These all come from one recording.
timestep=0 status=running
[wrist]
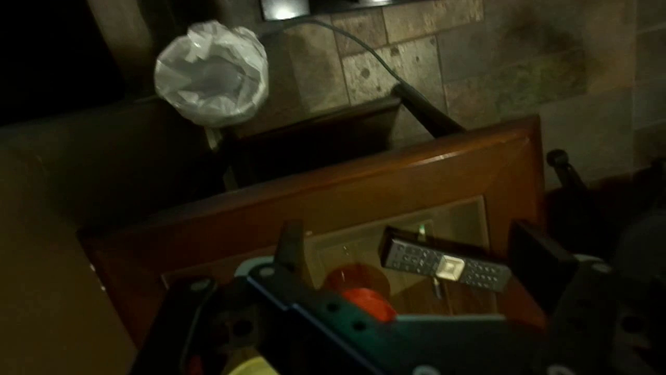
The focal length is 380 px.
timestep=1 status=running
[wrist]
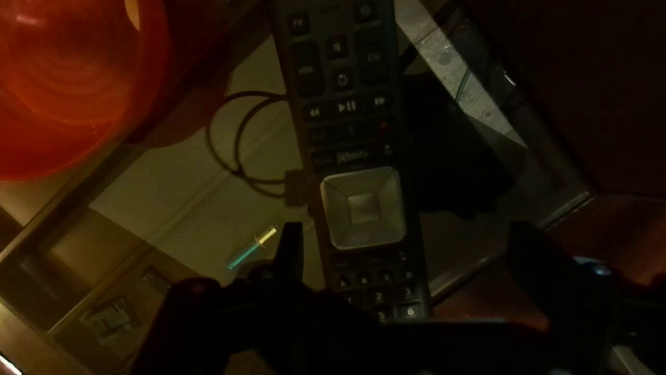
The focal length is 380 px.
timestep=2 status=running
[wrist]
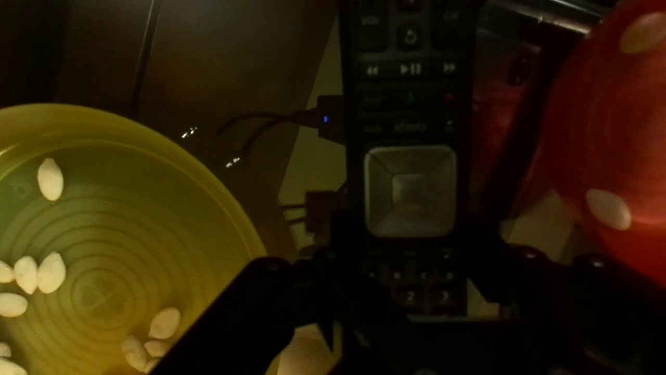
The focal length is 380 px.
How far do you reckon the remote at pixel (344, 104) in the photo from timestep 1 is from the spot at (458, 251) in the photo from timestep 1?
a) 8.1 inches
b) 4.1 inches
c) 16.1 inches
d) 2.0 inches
b
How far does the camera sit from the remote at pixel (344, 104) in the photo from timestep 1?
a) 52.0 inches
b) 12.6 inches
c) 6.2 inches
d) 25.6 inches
c
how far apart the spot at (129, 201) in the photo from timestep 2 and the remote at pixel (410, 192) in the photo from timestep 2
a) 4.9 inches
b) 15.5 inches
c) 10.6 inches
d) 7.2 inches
a
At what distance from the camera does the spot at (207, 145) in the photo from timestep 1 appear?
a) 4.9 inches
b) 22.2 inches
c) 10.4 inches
c
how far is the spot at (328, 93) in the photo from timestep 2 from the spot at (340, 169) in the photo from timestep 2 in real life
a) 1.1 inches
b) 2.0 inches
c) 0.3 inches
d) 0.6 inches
b
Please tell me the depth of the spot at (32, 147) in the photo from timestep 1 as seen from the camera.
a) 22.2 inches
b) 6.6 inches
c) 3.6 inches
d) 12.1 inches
b
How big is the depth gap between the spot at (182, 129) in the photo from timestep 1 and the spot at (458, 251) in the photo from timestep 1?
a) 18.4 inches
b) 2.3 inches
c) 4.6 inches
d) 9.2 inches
b
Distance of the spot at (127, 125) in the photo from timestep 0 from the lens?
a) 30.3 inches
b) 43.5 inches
a
